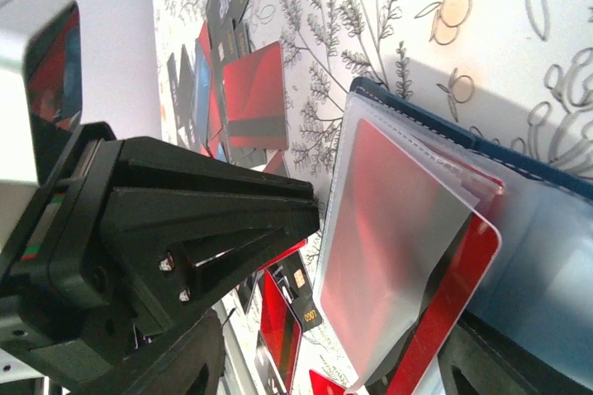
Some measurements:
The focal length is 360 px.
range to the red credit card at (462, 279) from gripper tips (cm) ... 4
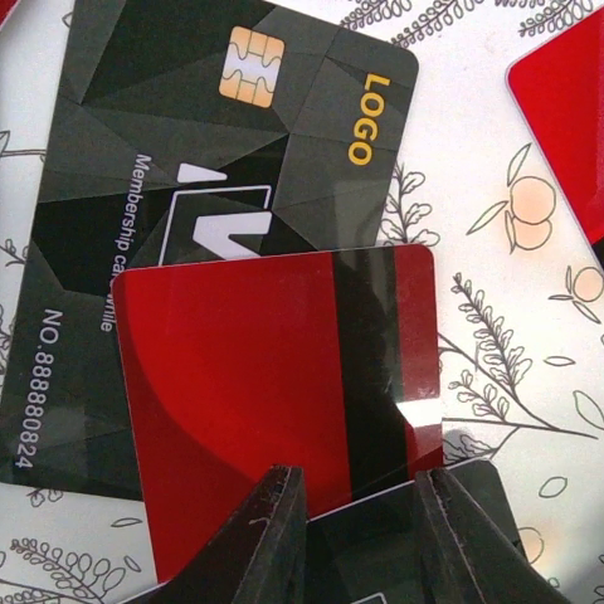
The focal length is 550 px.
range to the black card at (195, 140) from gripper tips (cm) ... 7
